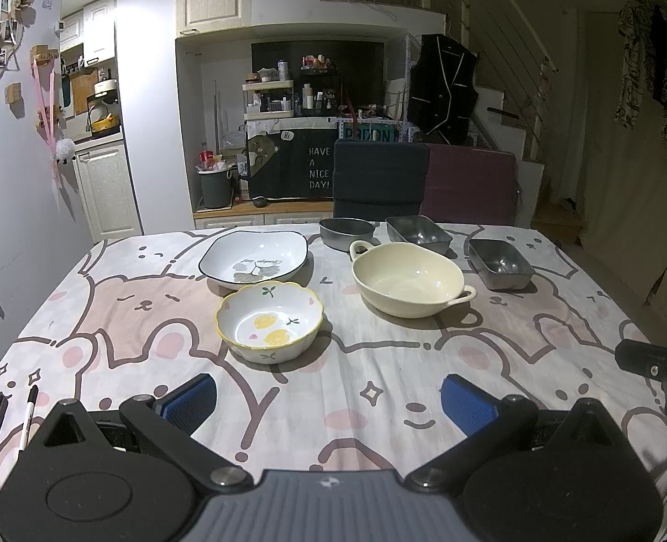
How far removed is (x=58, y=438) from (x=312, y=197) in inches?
90.87

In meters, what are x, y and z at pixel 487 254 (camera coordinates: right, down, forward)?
(0.315, -0.039, 0.653)

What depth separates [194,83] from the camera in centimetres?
200.2

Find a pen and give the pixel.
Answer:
(28,417)

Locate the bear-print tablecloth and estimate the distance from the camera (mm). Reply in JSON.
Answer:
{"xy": [147, 312], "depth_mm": 505}

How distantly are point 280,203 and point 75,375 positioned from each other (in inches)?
80.03

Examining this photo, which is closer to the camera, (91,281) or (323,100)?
(91,281)

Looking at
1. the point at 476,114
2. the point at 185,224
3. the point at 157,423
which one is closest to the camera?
the point at 157,423

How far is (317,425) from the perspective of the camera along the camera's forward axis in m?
0.342

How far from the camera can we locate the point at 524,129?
2017 millimetres

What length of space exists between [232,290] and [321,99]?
1.817m

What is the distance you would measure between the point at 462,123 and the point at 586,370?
1.978 m

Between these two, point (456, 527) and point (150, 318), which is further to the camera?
point (150, 318)

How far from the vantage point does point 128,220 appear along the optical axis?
85.83 inches

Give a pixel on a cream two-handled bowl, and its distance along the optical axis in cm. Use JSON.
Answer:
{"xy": [410, 278], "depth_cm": 59.7}

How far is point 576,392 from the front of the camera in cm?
35.9

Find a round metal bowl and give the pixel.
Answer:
(346, 233)

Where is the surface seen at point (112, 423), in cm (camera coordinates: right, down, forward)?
(-6.6, 4.4, 7.8)

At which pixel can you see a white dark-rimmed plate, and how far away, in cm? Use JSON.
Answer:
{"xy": [253, 255], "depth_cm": 65.7}

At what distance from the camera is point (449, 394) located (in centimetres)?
12.8

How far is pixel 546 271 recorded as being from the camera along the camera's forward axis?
0.634m

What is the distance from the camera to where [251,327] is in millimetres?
475
